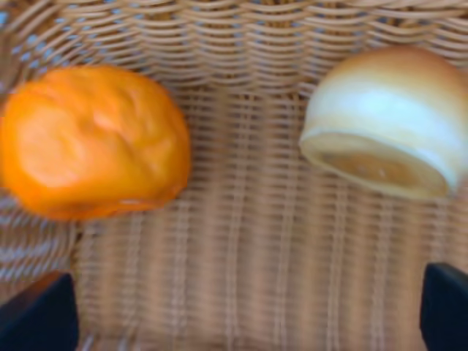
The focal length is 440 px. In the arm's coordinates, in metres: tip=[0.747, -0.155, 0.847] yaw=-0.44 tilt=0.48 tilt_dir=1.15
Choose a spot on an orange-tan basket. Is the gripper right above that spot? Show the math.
Orange-tan basket: at (241, 242)
Where the gripper would land: (244, 256)
Gap right in the picture ≈ -0.001 m
Gap up in the picture ≈ 0.007 m
Picture right, in the arm's axes = (cos(yaw), sin(yaw)) = (cos(-0.44), sin(-0.44)) = (0.905, -0.426)
Picture up, in the arm's axes = (-sin(yaw), cos(yaw)) = (0.426, 0.905)
Move = gap right × picture right + gap up × picture up = -0.001 × (0.905, -0.426) + 0.007 × (0.426, 0.905) = (0.002, 0.007) m
Goal = tip + move = (0.747, -0.155) + (0.002, 0.007) = (0.749, -0.148) m
Distance to move = √(0.002² + 0.007²) = 0.007 m
Lined up (within 0.02 m)? 0.007 < 0.02, so yes
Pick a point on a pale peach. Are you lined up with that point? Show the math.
Pale peach: at (387, 121)
Where the gripper would land: (244, 256)
Gap right in the picture ≈ 0.053 m
Gap up in the picture ≈ 0.055 m
Picture right, in the arm's axes = (cos(yaw), sin(yaw)) = (cos(-0.44), sin(-0.44)) = (0.905, -0.426)
Picture up, in the arm's axes = (-sin(yaw), cos(yaw)) = (0.426, 0.905)
Move = gap right × picture right + gap up × picture up = 0.053 × (0.905, -0.426) + 0.055 × (0.426, 0.905) = (0.071, 0.027) m
Goal = tip + move = (0.747, -0.155) + (0.071, 0.027) = (0.818, -0.128) m
Distance to move = √(0.071² + 0.027²) = 0.076 m
Lined up (within 0.02 m)? 0.076 ≥ 0.02, so no
